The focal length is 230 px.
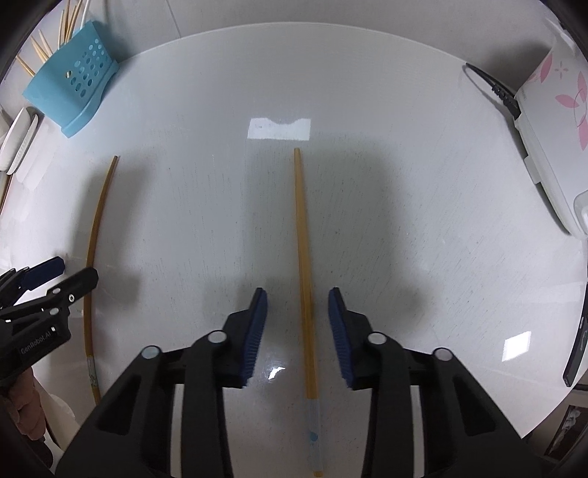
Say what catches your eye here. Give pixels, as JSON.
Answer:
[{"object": "blue perforated utensil holder", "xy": [74, 92]}]

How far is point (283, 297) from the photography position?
122 millimetres

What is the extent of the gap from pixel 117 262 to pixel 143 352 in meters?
0.102

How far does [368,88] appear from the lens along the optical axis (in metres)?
0.162

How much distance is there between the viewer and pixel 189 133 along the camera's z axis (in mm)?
154

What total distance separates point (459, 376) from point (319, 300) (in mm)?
82

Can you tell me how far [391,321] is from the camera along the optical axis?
0.117 m

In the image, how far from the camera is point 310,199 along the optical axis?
5.36 inches

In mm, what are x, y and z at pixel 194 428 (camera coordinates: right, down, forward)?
(-26, 48, 41)

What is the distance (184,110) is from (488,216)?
27.2 cm

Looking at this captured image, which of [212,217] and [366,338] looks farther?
[212,217]

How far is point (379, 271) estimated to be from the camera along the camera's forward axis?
4.89 inches

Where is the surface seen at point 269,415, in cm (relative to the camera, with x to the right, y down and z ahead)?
(-1.5, 10.0, 10.5)

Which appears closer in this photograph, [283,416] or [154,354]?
[154,354]

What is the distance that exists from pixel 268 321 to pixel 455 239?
13.2 cm

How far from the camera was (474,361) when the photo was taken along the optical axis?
105 millimetres

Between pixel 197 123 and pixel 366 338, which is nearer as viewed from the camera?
pixel 366 338

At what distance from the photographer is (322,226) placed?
13.2 cm
